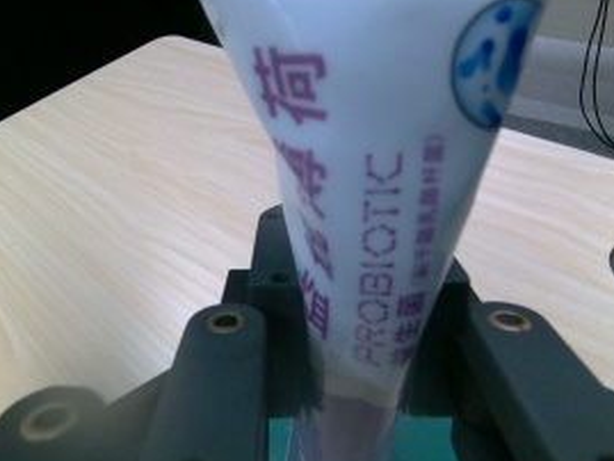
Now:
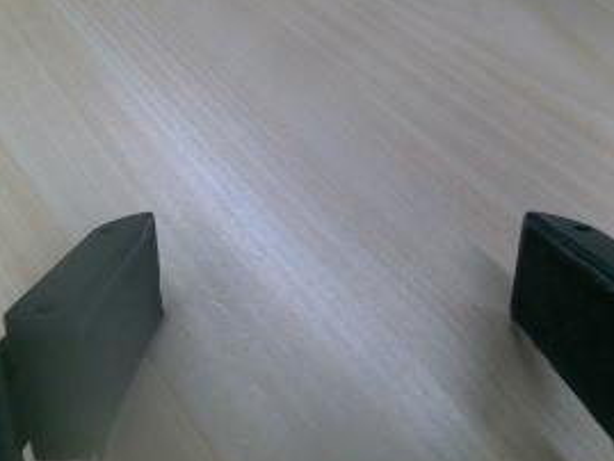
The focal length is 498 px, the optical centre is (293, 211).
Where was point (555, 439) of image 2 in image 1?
out of view
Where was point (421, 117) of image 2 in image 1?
out of view
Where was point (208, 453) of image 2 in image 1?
out of view
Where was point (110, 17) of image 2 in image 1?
out of view
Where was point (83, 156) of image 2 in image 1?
out of view
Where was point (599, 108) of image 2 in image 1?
out of view
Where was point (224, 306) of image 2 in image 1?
out of view
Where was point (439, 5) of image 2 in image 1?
out of view
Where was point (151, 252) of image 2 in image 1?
on the gripper
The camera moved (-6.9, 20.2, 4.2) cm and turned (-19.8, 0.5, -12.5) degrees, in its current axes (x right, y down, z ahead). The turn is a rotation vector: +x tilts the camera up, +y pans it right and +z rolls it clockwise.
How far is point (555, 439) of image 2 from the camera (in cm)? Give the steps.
Same point in image 1: out of view, so can't triangulate
Depth by eye: about 9.3 cm
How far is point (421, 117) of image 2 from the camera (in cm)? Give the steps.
Same point in image 1: out of view, so can't triangulate
Depth by eye: about 12.9 cm
